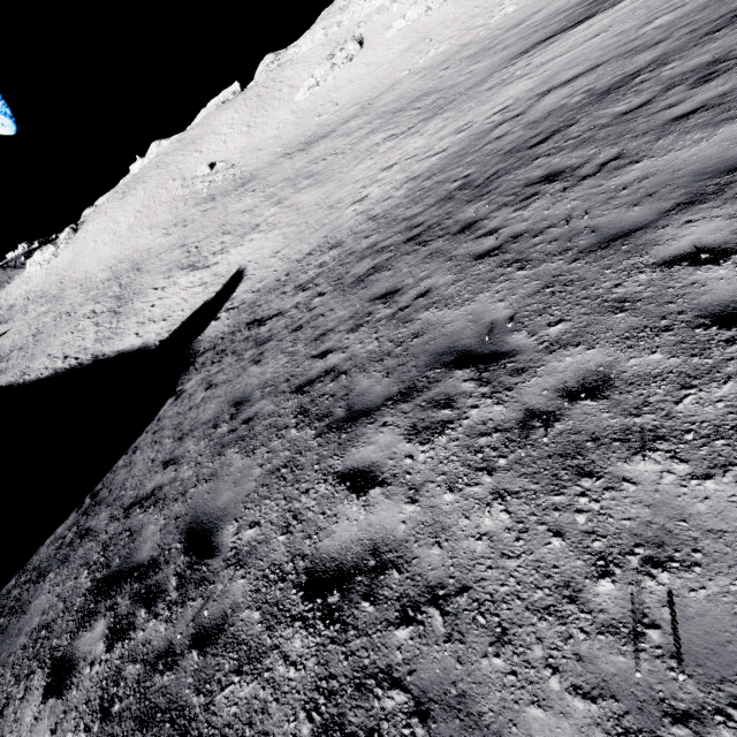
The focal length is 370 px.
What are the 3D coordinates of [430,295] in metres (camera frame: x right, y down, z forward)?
(1.12, -1.33, 6.71)

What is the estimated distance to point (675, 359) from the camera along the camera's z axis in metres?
2.97

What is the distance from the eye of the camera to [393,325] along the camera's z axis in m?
6.70

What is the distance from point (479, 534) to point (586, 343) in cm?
215

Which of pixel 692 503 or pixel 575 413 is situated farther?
pixel 575 413

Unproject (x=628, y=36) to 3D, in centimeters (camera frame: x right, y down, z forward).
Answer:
(913, -1169, 1296)

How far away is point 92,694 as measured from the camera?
3648 millimetres

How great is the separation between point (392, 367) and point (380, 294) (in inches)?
134

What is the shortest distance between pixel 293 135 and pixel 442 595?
62263 millimetres

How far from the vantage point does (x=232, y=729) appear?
8.72ft

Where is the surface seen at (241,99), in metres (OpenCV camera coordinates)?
(-22.16, -46.84, 64.19)

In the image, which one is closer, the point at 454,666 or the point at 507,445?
the point at 454,666

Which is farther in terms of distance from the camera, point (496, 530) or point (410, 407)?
point (410, 407)

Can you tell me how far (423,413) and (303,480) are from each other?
166cm

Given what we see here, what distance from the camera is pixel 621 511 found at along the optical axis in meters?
2.38

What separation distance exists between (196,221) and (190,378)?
1511 inches

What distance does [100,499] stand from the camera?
29.4 feet

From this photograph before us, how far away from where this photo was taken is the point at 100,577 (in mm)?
5520

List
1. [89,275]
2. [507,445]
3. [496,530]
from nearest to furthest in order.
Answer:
[496,530], [507,445], [89,275]

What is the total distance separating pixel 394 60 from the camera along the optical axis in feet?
161

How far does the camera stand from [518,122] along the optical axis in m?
13.0

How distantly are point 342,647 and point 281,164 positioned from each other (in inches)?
2055

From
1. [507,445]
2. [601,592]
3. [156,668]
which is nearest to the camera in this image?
[601,592]
